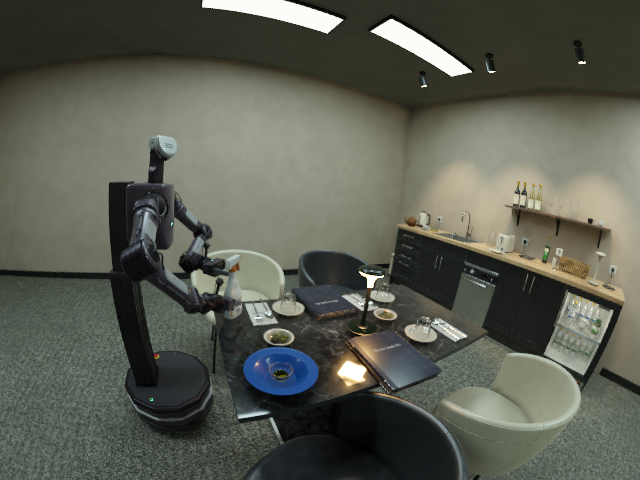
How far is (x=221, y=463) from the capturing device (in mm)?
898

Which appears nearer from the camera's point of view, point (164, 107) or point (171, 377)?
point (171, 377)

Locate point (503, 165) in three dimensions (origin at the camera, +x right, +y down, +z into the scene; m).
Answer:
(2.275, -0.924, 2.576)

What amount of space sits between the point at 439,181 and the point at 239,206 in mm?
2878

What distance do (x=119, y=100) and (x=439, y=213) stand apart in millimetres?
4626

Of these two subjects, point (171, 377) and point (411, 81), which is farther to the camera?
point (411, 81)

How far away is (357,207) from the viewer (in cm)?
398.8

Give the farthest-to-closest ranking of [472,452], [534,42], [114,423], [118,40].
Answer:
1. [118,40]
2. [534,42]
3. [114,423]
4. [472,452]

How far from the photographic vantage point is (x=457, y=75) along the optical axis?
90.43 inches

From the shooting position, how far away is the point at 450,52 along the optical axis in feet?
6.185

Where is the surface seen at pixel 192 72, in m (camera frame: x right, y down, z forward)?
(-1.581, -2.077, 2.488)

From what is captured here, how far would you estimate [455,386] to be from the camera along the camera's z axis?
5.258 feet

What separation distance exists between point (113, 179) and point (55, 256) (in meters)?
1.397

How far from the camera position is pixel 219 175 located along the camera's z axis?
9.837 ft

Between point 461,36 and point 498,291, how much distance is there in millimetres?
2486

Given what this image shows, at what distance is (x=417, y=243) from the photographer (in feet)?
10.708

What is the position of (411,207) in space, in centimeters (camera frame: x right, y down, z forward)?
(151.5, -53.8, 410.5)

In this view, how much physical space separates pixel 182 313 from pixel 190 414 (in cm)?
145.0

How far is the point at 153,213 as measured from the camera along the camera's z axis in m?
0.701

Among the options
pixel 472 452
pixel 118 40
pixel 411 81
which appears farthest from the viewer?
pixel 411 81

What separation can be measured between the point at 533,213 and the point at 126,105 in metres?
4.954

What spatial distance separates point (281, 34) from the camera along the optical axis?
206.1 centimetres
